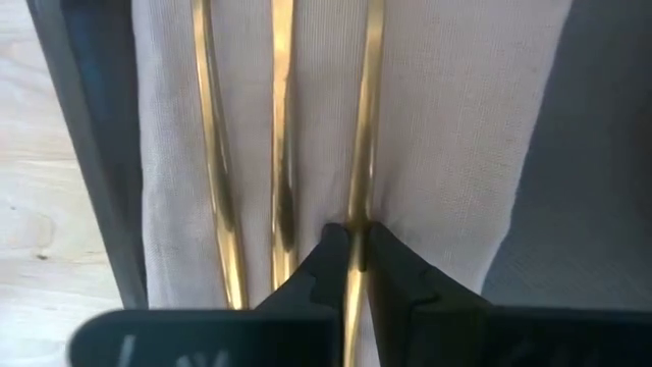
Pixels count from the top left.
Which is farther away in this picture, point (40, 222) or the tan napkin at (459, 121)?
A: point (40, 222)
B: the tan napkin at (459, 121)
A
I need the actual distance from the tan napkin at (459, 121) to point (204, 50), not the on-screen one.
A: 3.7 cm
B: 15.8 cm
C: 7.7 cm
C
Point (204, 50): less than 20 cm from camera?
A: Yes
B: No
A
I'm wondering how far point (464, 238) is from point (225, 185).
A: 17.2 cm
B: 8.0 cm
B
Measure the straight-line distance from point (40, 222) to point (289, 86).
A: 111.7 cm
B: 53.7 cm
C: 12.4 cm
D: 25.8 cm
C
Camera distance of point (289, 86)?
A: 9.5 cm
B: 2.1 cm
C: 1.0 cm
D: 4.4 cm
A
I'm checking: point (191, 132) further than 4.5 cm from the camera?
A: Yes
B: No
A
